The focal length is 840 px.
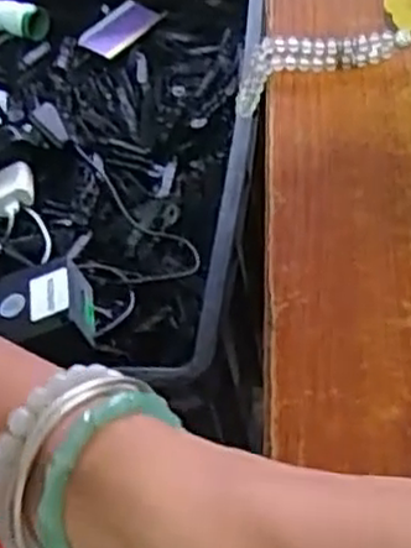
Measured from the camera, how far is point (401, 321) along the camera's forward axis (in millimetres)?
323

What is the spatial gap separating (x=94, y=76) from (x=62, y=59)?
0.197 feet

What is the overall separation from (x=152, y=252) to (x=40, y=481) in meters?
0.570

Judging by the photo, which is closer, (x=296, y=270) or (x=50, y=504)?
(x=50, y=504)

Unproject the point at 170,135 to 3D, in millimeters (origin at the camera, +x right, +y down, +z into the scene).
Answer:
(-38, -151, 902)

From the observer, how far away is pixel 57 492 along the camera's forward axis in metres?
0.238

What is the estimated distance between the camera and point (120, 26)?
39.65 inches

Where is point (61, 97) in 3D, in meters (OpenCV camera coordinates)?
(-0.168, -0.207, 0.972)

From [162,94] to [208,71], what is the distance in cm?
6.3

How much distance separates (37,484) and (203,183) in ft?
1.982

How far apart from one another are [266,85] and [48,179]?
502mm

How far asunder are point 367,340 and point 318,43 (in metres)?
0.173

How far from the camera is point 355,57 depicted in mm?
411

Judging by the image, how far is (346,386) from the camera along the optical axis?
312mm

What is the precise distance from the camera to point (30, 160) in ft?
2.914

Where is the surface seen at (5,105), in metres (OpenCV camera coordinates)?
(-0.231, -0.196, 0.975)

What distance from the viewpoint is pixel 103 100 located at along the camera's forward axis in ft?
3.134

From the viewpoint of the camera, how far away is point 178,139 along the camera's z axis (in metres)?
0.894

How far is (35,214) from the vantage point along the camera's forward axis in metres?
0.859

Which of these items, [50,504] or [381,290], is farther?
[381,290]
